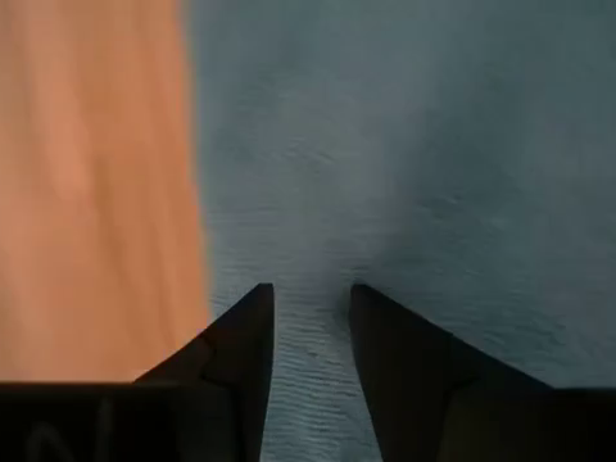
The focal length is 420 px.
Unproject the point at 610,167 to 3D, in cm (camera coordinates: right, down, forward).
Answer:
(6.8, -1.4, 9.8)

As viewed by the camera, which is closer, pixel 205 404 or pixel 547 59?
pixel 205 404

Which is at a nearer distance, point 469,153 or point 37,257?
point 469,153

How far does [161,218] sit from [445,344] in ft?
0.333

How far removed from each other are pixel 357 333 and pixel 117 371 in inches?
4.26

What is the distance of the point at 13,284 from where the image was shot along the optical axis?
168mm

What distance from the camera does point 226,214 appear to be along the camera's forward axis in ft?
0.428

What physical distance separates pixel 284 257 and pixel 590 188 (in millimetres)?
80

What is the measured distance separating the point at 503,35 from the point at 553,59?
0.012 metres

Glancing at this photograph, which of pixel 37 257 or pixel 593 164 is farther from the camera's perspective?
pixel 37 257

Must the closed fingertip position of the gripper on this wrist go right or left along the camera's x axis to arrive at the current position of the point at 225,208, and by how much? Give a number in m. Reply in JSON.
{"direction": "left", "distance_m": 0.029}

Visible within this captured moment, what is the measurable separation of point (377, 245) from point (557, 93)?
55 millimetres

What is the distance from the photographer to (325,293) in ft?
0.410

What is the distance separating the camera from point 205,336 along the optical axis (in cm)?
7.3

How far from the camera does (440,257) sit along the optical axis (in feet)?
0.369

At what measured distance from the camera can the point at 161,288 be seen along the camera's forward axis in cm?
14.4

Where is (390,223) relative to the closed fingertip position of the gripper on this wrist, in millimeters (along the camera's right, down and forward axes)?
(19, -22, 5)

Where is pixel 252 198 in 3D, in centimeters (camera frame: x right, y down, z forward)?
(-1.7, -1.0, 12.7)

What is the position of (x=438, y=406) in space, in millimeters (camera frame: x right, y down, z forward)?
(20, 26, 64)

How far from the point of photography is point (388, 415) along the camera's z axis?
3.27 inches

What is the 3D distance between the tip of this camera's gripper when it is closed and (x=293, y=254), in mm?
22

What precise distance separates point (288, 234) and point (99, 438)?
0.094m

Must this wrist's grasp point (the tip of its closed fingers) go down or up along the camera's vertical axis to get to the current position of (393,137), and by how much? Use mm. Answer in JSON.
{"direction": "up", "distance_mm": 44}

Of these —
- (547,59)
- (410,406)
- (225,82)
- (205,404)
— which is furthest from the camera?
(225,82)

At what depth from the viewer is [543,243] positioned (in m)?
0.105

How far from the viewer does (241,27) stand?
11.7cm

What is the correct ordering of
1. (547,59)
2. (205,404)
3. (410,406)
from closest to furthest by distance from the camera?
(205,404) → (410,406) → (547,59)
